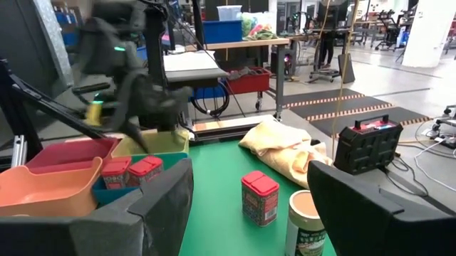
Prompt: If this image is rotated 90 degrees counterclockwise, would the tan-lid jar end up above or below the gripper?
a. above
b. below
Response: a

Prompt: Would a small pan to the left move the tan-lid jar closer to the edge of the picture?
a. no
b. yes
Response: b

